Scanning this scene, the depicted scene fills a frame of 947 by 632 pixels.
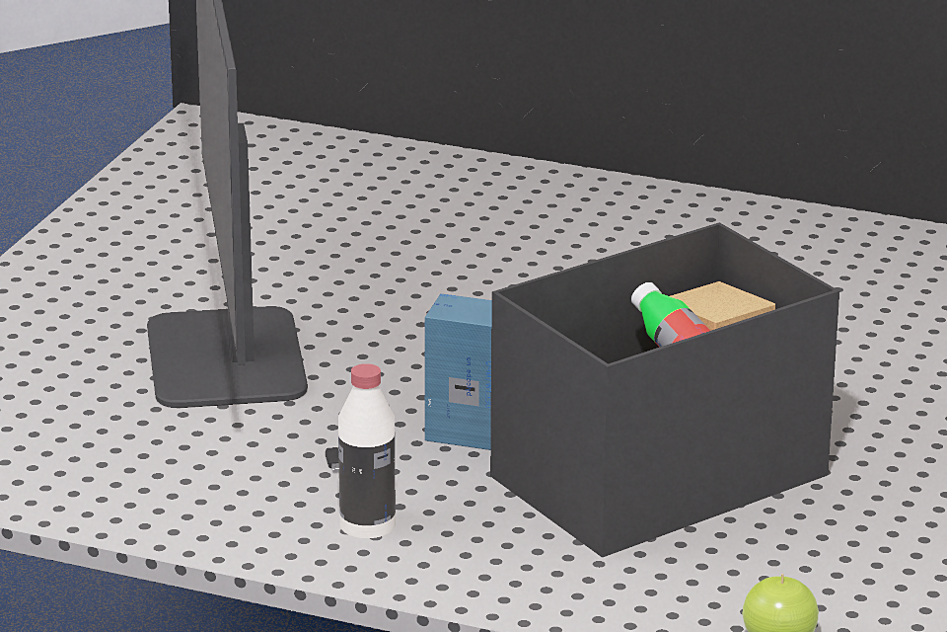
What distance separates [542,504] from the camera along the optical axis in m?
3.283

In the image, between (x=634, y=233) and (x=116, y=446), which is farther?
(x=634, y=233)

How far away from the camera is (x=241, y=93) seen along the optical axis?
4212mm

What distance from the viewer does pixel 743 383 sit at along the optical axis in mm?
3233

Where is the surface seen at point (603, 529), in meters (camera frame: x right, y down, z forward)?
(0.132, 0.217, 3.196)

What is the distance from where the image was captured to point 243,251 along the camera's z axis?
350.4 cm

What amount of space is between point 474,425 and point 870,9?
2.675ft

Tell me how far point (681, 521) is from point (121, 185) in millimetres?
1075

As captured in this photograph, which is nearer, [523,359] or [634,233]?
[523,359]

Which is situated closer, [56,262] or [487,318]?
[487,318]

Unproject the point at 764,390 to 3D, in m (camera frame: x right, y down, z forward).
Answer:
(0.301, 0.077, 3.255)

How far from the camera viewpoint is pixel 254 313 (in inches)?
144.65

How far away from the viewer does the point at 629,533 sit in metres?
3.221

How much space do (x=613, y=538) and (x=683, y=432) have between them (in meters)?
0.130

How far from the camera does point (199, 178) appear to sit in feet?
13.239

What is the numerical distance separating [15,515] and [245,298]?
0.404 m

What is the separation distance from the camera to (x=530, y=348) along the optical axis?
3.223m
